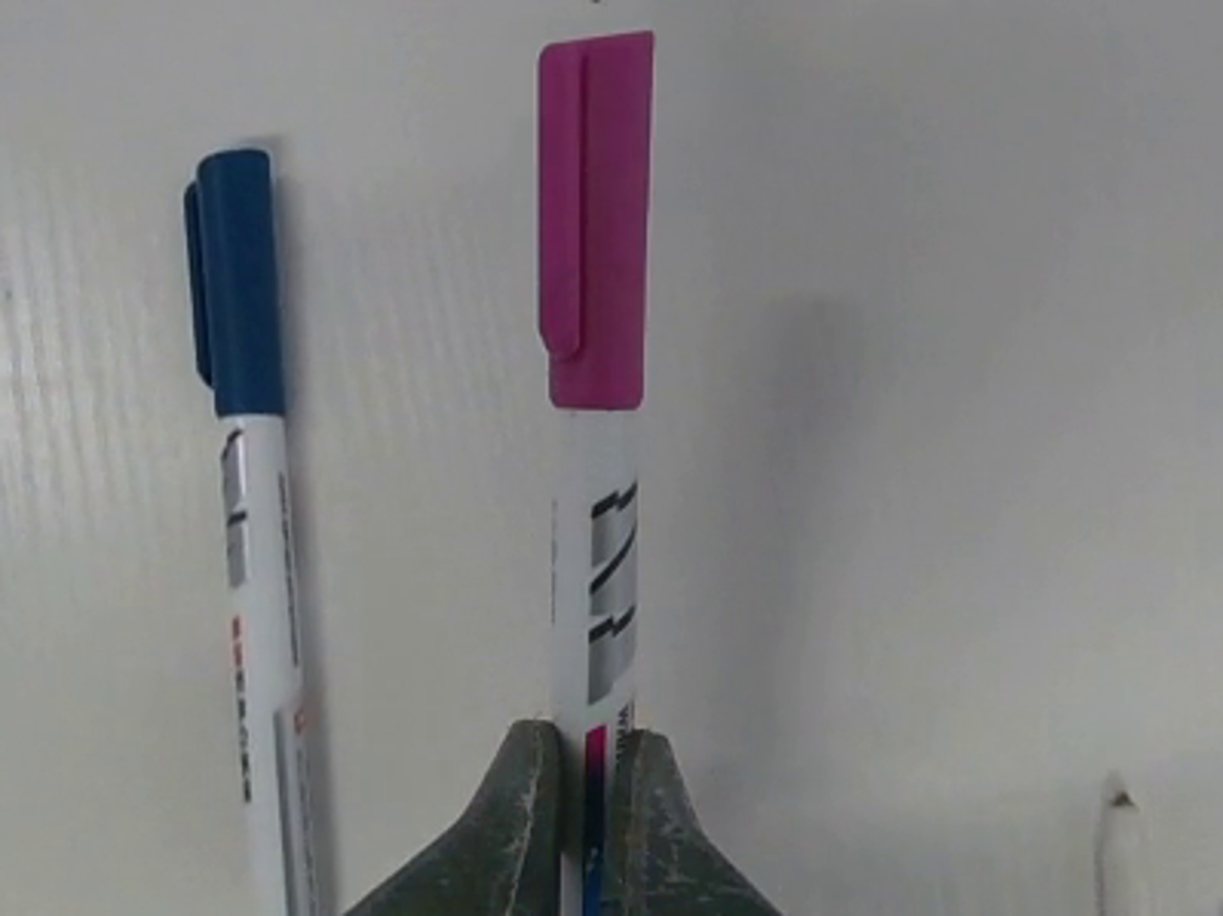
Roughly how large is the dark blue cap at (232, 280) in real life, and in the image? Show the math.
Real size ≈ 4.1 cm
Endpoints: (225, 151), (241, 414)
Size in pixels = √((241 - 225)² + (414 - 151)²) = 263 px
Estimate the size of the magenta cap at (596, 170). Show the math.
Real size ≈ 3.8 cm
Endpoints: (596, 41), (596, 408)
Size in pixels = 408 - 41 = 367 px
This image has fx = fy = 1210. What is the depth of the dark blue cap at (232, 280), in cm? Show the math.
Depth = focal length · real size / size in pixels = 1210 · 4.1 / 263 = 18.9 cm
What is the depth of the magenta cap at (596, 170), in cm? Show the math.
Depth = focal length · real size / size in pixels = 1210 · 3.8 / 367 = 12.5 cm
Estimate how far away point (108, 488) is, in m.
0.20
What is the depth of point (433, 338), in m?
0.20
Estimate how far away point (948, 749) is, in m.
0.21
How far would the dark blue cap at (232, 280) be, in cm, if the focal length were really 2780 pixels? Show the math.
Depth = focal length · real size / size in pixels = 2780 · 4.1 / 263 = 43.3 cm
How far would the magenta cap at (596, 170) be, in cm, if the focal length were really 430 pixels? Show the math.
Depth = focal length · real size / size in pixels = 430 · 3.8 / 367 = 4.5 cm
